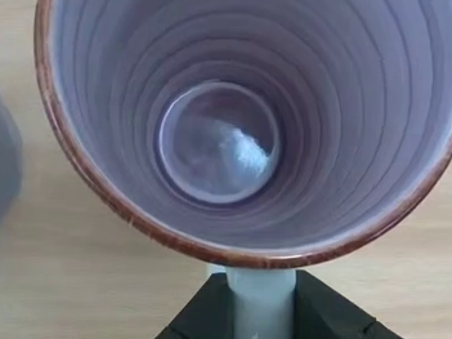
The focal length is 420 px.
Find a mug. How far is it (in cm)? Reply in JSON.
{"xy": [259, 102], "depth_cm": 16.3}
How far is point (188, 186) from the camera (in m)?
0.168
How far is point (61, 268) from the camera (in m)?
0.171
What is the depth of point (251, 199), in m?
0.166
